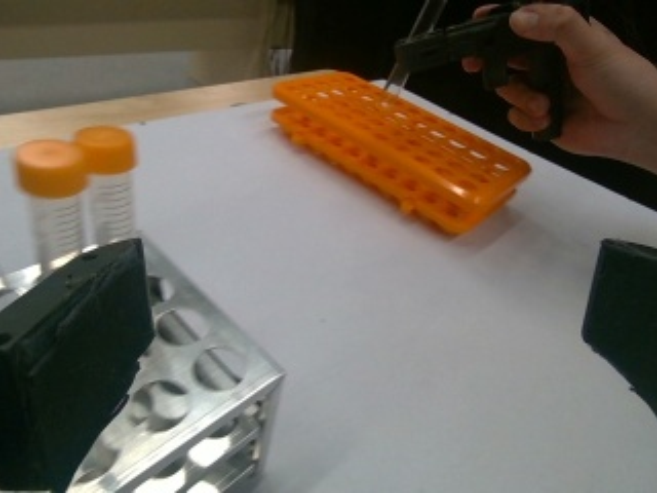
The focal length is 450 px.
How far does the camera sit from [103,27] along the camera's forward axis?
4.712 feet

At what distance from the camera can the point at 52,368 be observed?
6.0 cm

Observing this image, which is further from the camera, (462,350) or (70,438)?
(462,350)

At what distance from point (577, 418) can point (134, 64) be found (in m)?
1.824

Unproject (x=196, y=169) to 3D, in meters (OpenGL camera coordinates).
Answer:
(-0.117, 0.068, -0.390)

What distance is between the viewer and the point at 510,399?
0.268 m

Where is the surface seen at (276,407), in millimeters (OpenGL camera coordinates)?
(-20, -63, -173)

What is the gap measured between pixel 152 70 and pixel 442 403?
1.841 metres

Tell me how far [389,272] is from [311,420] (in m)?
0.138

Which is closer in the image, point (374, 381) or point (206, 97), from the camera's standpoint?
point (374, 381)

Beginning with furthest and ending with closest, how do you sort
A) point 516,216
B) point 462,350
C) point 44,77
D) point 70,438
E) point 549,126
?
1. point 44,77
2. point 516,216
3. point 549,126
4. point 462,350
5. point 70,438

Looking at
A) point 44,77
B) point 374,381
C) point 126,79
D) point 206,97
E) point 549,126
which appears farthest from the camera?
point 126,79

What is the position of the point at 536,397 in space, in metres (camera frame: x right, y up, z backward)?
(0.127, -0.092, -0.273)

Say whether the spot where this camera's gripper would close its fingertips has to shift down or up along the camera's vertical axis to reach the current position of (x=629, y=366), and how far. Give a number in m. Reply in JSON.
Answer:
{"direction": "down", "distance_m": 0.020}

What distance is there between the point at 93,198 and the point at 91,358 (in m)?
0.114

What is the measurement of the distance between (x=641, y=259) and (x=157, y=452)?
132mm

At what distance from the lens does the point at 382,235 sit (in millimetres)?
371

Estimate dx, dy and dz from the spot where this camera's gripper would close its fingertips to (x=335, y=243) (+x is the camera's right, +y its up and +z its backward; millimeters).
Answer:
(-2, 4, -238)

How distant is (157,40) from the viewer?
1577 mm

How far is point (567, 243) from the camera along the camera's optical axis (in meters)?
0.424

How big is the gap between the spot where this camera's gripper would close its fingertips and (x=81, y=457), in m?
0.071

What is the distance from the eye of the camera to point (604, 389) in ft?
0.949

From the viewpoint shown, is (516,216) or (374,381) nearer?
(374,381)

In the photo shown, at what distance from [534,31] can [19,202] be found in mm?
389

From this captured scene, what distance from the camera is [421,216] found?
0.394 metres

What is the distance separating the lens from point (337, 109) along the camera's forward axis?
0.433 m

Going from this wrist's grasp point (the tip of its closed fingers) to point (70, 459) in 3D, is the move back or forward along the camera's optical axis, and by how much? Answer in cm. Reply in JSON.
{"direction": "back", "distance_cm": 4.8}
